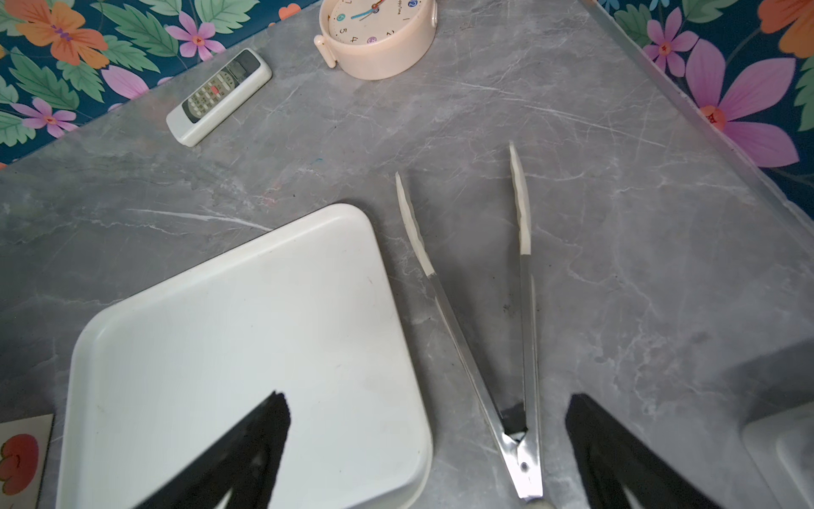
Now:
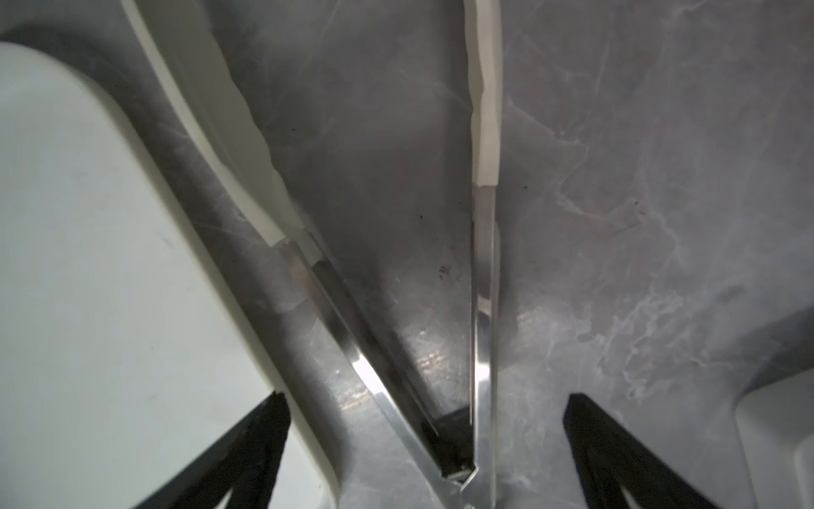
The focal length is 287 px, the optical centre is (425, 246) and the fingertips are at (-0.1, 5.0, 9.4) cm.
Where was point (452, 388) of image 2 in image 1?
[512, 387]
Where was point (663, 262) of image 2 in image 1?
[643, 312]
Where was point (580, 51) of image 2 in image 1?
[570, 206]
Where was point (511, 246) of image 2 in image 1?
[544, 296]
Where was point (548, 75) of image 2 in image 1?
[556, 216]
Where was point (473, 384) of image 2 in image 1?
[524, 380]
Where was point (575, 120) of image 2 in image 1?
[572, 235]
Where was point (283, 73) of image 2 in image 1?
[435, 215]
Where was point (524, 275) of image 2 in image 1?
[553, 314]
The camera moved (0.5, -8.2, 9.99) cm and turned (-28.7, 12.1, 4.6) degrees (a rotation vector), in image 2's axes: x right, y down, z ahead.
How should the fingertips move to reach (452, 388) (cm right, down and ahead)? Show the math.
Same point in image 1: (512, 387)
Lens distortion: small
With the camera's turn undone = (512, 387) rotated by (28.7, -12.1, -4.6) degrees = (447, 227)
Shift in y = 227 - 388 = -161 px
Pixels from centre = 227 - 246 = -19 px
Depth = (focal length × move down - pixels from centre × move ahead) / shift = (287 × (-8.2) - (-19) × 9.99) / (-161) = (-2353.4 - (-189.81)) / (-161) = -2163.59 / (-161) = 13.4 cm
Right of the camera ≈ 1.3 cm
Down from the camera ≈ 6.3 cm
From the fingertips = (right, down, depth) - fingertips = (1.3, 6.3, 13.4) - (-0.1, 5.0, 9.4) = (1.4, 1.3, 4.0) cm
Is that point where the fingertips would close? no
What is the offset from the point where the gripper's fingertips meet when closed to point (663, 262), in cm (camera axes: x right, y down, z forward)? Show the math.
Same point in image 1: (643, 312)
Lens distortion: small
With the camera's turn undone = (643, 312) rotated by (28.7, -12.1, -4.6) degrees = (562, 151)
Shift in y = 151 - 262 = -111 px
Pixels from centre = 151 - 246 = -95 px
Depth = (focal length × move down - pixels from centre × move ahead) / shift = (287 × (-8.2) - (-95) × 9.99) / (-111) = (-2353.4 - (-949.05)) / (-111) = -1404.35 / (-111) = 12.7 cm
Right of the camera = (x - centre x) × depth / focal length = (663 - 425) × 12.7 / 287 = 10.5 cm
Down from the camera = (y - centre y) × depth / focal length = (262 - 246) × 12.7 / 287 = 0.7 cm
From the fingertips = (right, down, depth) - fingertips = (10.5, 0.7, 12.7) - (-0.1, 5.0, 9.4) = (10.6, -4.3, 3.3) cm
Is that point where the fingertips would close? no
